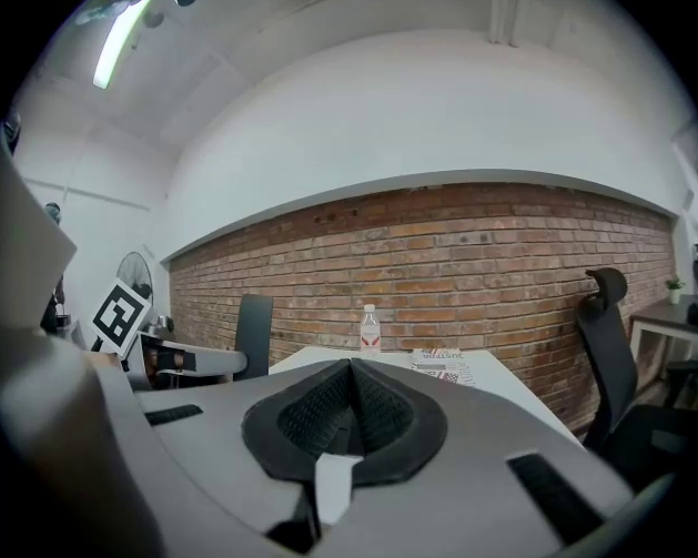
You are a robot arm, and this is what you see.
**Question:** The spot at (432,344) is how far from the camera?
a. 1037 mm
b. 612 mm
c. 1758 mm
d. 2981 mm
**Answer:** b

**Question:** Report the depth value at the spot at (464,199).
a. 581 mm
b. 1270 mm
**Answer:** a

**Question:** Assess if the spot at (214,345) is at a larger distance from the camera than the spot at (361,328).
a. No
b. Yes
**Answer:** b

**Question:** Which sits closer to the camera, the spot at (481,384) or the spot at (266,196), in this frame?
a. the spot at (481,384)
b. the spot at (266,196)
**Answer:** a

